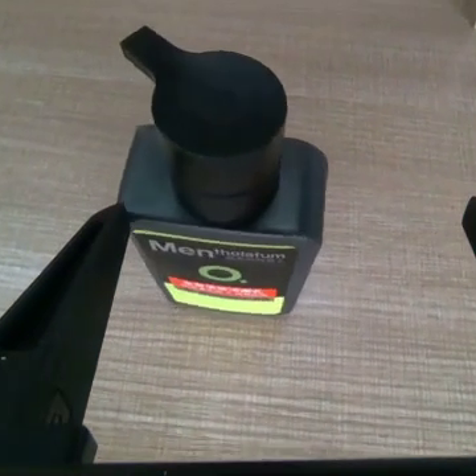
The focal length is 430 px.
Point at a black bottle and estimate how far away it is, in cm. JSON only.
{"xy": [222, 196], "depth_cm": 10.4}
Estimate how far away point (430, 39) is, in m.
0.274
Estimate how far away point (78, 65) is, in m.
0.246
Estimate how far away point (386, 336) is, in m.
0.206
